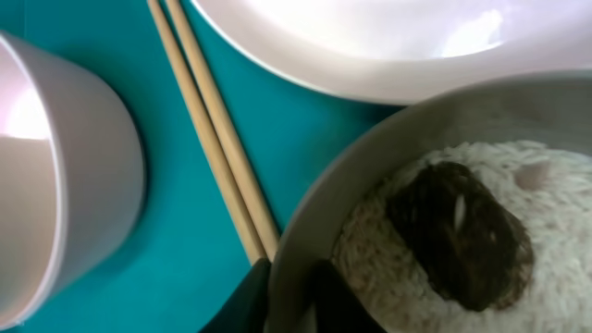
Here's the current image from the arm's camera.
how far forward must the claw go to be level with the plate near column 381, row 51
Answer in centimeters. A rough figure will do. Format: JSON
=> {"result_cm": 4}
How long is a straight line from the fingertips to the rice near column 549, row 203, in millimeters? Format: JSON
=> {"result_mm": 87}
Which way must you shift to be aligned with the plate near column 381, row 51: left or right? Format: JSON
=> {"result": "right"}
